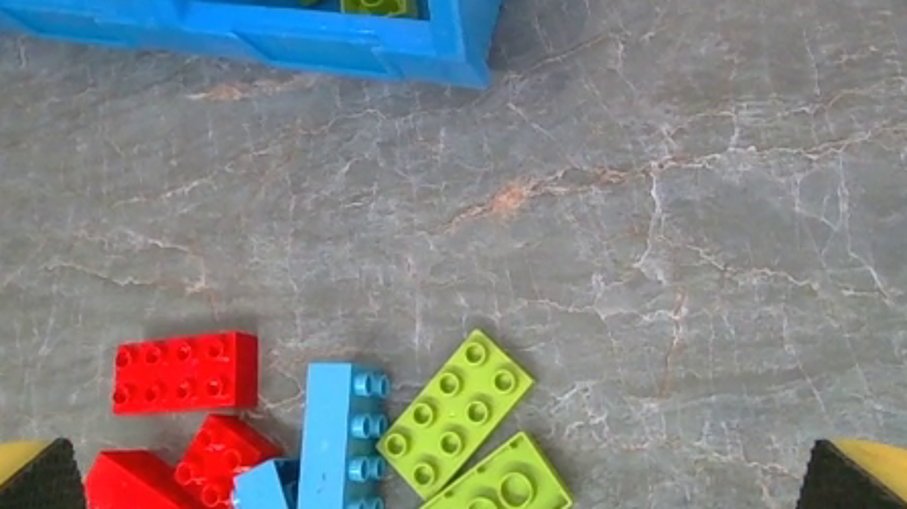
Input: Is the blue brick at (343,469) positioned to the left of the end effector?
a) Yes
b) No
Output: a) Yes
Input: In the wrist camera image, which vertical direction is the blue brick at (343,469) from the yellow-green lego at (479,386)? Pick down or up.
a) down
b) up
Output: a) down
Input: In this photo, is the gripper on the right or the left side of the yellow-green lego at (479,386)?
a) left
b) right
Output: a) left
